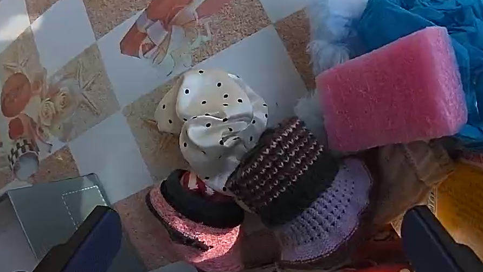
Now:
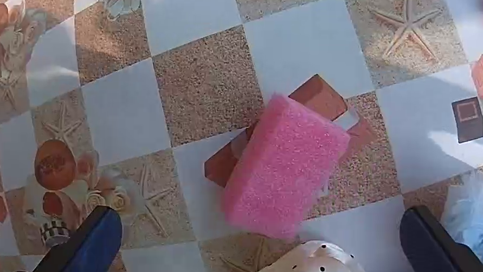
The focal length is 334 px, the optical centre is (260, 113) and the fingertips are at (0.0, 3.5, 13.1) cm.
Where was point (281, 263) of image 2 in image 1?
[173, 85]
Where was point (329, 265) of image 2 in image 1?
[206, 69]
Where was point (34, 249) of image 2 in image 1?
[5, 180]
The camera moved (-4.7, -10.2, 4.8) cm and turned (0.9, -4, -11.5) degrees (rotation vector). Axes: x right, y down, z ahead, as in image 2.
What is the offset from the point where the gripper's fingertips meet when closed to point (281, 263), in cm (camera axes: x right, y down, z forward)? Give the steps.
Same point in image 1: (173, 85)
Lens distortion: large, but it mostly cancels out here
Without the rotation = (173, 85) rotated by (-0.9, 4, 11.5) degrees = (204, 76)
Disparity in y = 76 - 263 = -187 px
Pixels from centre = 76 - 113 = -37 px
Depth = (focal length · move down - pixels from centre · move ahead) / disparity = (334 · (-10.2) - (-37) · 4.8) / (-187) = (-3406.8 - (-177.6)) / (-187) = -3229.2 / (-187) = 17.3 cm
Right of the camera ≈ 1.2 cm
Down from the camera ≈ 8.4 cm
Offset = (right, down, depth) - fingertips = (1.2, 8.4, 17.3) - (0.0, 3.5, 13.1) = (1.2, 4.9, 4.2) cm
Between the fingers? no
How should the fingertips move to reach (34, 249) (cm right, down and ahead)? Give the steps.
Same point in image 1: (5, 180)
Lens distortion: too large to triangulate
Depth ≈ 23.3 cm
Right of the camera ≈ -20.5 cm
Down from the camera ≈ 12.3 cm
Offset = (right, down, depth) - fingertips = (-20.5, 12.3, 23.3) - (0.0, 3.5, 13.1) = (-20.5, 8.8, 10.2) cm
Between the fingers? no
